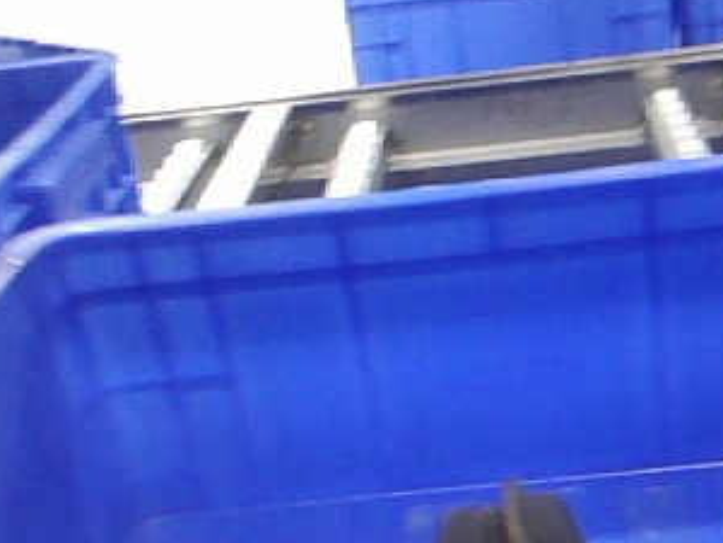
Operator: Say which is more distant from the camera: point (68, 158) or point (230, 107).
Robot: point (230, 107)
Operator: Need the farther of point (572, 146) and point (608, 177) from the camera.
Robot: point (572, 146)
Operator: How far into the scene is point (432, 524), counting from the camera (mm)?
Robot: 571
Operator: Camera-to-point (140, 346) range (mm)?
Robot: 571
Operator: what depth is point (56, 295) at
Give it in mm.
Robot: 553
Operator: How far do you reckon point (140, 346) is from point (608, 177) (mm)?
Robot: 231
